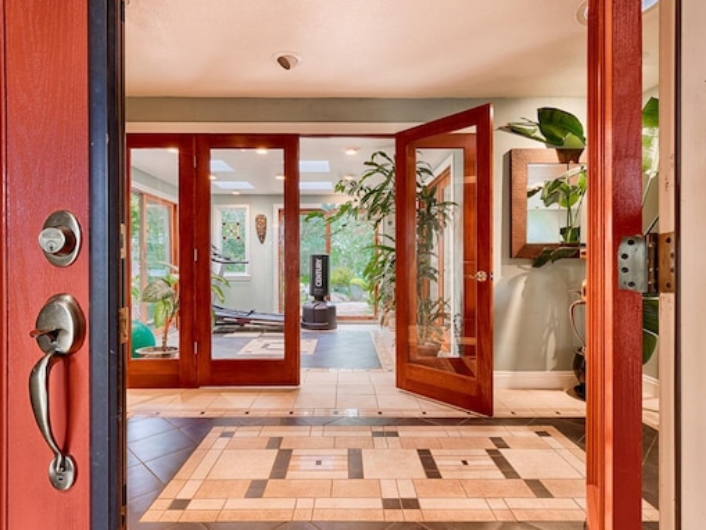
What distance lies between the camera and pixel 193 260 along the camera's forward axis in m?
3.81

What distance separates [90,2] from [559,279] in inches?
149

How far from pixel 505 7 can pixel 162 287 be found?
3327 millimetres

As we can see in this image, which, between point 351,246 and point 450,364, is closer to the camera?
point 450,364

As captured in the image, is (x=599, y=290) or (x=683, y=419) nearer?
(x=683, y=419)

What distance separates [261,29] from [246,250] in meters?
2.63

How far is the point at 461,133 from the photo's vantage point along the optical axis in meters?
3.33

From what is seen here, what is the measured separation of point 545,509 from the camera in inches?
74.9

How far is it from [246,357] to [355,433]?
1.51 m

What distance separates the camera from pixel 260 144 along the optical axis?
12.6 feet

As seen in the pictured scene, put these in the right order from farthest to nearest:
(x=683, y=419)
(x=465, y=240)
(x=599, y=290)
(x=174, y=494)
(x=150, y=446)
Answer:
(x=465, y=240), (x=150, y=446), (x=174, y=494), (x=599, y=290), (x=683, y=419)

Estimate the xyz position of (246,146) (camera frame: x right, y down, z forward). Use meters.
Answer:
(-0.93, -1.03, 3.84)

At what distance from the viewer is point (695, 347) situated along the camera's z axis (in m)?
0.62

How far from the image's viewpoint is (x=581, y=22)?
8.64 ft

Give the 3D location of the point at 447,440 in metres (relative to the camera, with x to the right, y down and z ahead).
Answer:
(0.57, 1.07, 2.66)

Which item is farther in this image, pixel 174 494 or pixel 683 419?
pixel 174 494

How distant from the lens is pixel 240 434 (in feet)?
9.07

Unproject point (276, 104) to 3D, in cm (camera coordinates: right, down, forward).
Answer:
(-63, -132, 365)

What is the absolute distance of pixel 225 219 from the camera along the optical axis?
467cm

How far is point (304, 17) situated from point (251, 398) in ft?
8.98

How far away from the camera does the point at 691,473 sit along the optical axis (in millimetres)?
626

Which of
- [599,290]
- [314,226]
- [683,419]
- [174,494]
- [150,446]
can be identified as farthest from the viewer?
[314,226]

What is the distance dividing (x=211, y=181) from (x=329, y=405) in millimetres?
2162
